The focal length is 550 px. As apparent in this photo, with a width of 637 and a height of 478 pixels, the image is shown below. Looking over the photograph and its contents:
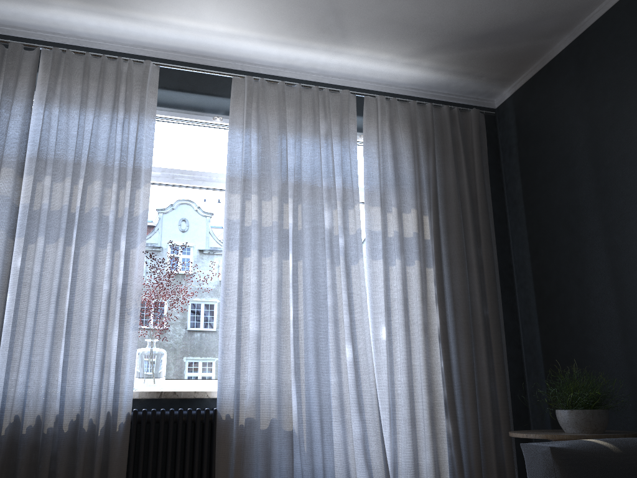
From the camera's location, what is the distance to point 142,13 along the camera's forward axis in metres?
3.27

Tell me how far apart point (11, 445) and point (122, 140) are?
1.68 meters

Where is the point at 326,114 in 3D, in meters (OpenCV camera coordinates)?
(0.05, -0.87, 3.59)

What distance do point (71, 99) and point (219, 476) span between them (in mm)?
2261

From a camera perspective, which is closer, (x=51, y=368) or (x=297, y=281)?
(x=51, y=368)

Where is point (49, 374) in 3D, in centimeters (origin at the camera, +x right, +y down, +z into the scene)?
(-134, 63, 274)

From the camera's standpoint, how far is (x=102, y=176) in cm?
312

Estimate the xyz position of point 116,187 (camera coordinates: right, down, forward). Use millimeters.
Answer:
(-1140, -343, 3116)

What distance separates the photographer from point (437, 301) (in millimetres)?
3480

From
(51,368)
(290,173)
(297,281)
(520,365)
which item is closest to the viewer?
(51,368)

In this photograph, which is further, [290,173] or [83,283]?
[290,173]

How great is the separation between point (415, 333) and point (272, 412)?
3.23ft

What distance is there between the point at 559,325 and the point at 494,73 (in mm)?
1802

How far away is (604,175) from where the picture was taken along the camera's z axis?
3.16 m

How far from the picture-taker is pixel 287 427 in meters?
2.97

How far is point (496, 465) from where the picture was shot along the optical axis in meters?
3.25

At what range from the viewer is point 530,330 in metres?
3.70

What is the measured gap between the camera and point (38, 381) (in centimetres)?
274

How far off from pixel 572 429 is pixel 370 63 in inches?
101

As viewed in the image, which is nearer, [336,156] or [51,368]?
[51,368]

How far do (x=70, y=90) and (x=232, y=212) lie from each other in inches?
45.9

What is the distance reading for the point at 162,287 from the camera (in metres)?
3.23

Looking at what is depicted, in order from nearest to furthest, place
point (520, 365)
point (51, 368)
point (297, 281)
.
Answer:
point (51, 368), point (297, 281), point (520, 365)
